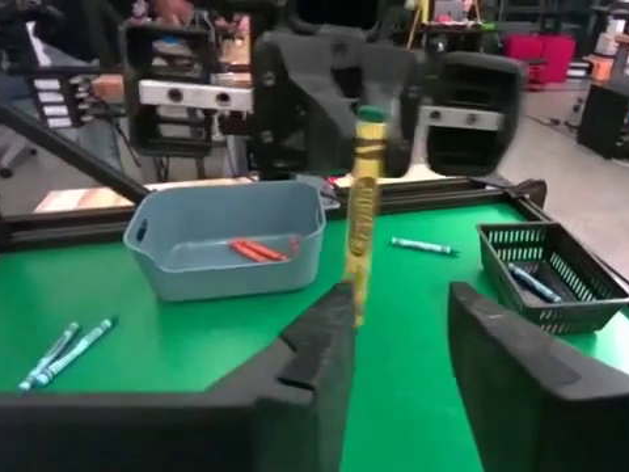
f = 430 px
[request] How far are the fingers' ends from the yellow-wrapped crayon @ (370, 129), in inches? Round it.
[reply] It measures 2 inches.
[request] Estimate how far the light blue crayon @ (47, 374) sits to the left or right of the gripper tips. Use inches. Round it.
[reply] It comes to 11 inches to the left.
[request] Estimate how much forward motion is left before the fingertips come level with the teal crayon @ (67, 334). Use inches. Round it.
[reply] Estimated 10 inches.
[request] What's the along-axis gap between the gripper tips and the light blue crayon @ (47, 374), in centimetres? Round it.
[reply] Around 20 centimetres forward.
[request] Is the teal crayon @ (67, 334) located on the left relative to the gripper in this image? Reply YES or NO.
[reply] YES
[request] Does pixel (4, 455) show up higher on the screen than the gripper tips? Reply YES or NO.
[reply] NO.
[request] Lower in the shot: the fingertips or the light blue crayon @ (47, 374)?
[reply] In the shot, the light blue crayon @ (47, 374) appears lower than the fingertips.
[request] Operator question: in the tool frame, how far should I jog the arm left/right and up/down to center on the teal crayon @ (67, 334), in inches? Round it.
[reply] It's 12 inches to the left and 7 inches down.
